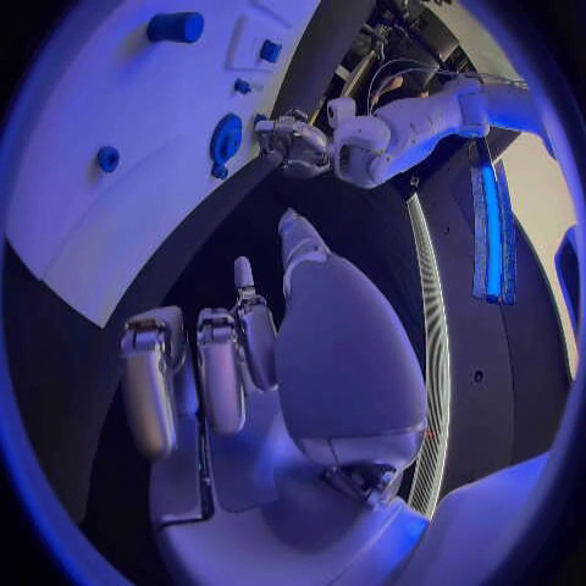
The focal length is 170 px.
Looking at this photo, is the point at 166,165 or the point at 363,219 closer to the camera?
the point at 166,165

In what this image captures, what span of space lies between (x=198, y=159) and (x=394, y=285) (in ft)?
4.709

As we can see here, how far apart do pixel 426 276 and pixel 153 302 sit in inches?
81.51

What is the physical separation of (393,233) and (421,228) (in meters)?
0.681

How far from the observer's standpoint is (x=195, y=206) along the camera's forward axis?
237mm

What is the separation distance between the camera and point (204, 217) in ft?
0.938

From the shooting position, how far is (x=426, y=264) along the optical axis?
1.438 metres

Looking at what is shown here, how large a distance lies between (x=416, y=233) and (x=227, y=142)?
2.375 m

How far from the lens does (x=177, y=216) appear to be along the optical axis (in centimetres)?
19.3

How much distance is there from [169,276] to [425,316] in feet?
6.036

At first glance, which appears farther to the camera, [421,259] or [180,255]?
[421,259]

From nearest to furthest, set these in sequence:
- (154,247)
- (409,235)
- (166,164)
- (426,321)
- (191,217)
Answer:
(166,164), (154,247), (191,217), (426,321), (409,235)

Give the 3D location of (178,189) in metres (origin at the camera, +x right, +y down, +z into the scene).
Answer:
(-0.140, -0.105, 0.166)

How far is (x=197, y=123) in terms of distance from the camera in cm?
12.8

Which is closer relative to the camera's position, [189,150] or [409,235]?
[189,150]

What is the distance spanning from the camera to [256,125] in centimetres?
22.6

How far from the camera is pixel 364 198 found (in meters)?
1.466

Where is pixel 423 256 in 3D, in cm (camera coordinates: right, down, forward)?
(155.4, -33.2, 151.3)

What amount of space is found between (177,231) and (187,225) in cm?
2.4

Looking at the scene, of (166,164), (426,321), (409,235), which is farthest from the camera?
(409,235)

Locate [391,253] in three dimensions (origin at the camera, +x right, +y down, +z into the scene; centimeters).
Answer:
(94.5, -29.1, 132.9)

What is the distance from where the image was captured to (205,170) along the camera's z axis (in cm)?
19.7

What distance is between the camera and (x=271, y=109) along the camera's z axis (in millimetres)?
250
